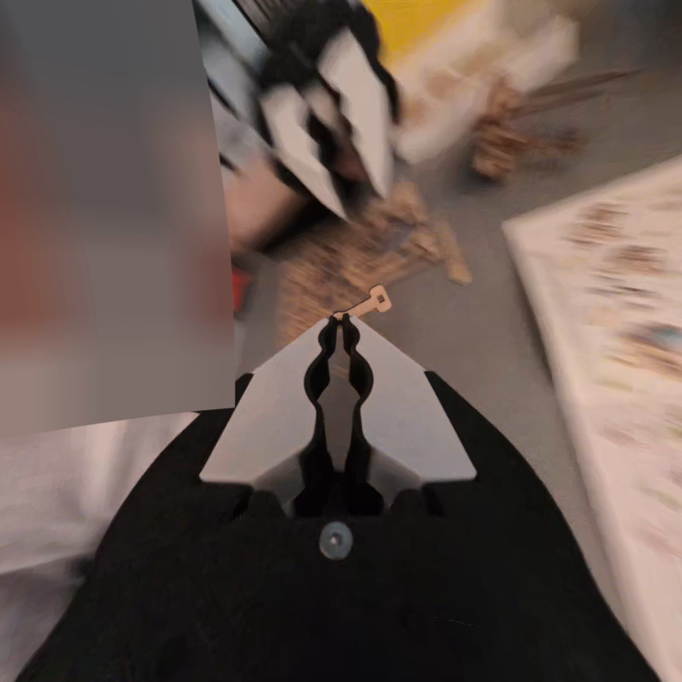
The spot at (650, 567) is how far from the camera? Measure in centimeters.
Depth: 12.7 cm.
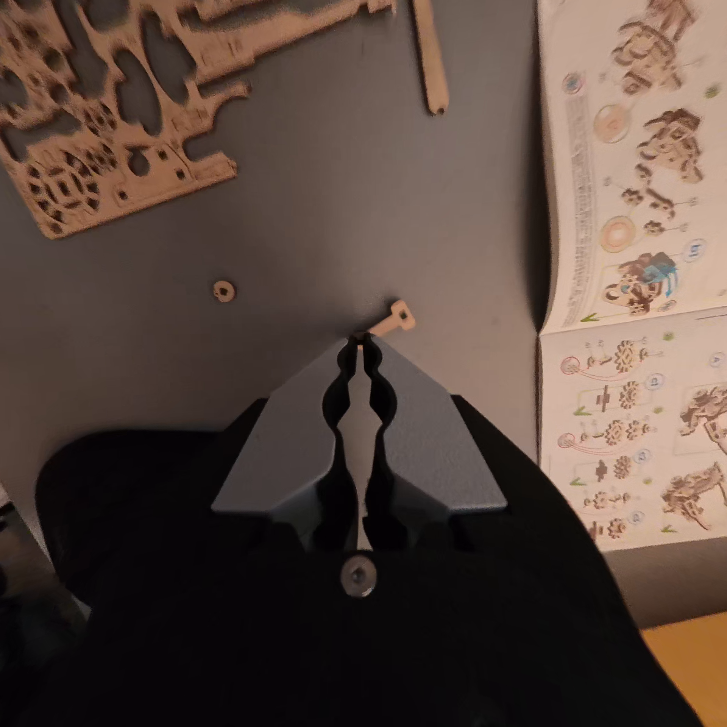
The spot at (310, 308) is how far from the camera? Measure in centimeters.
Depth: 15.9 cm.
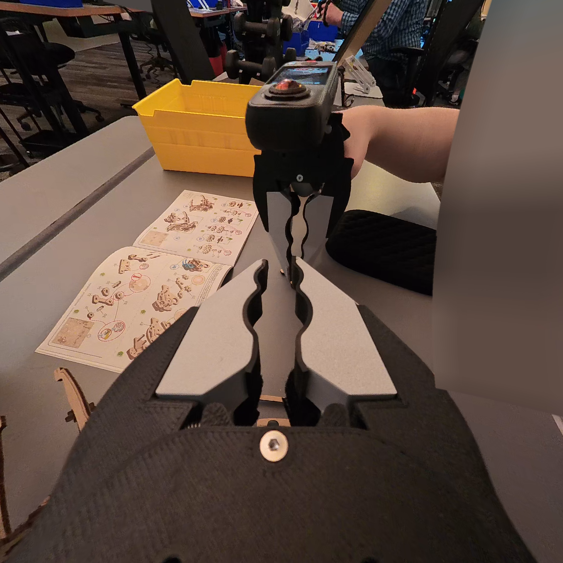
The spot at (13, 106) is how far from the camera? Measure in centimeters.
Depth: 250.2 cm.
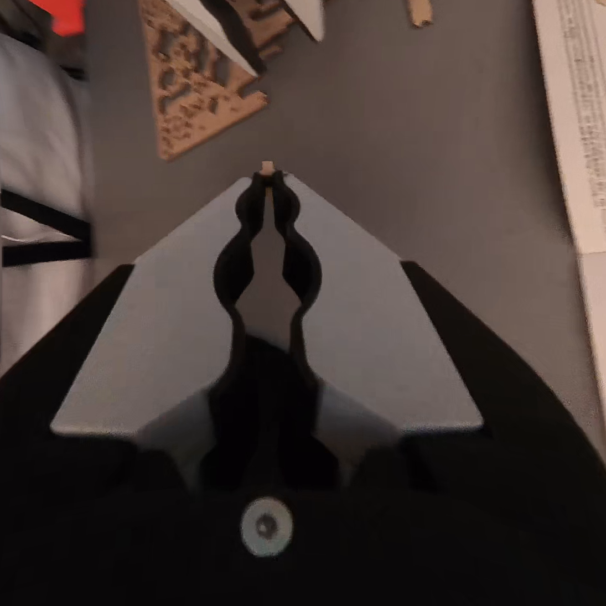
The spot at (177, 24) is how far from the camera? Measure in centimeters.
Depth: 27.3 cm.
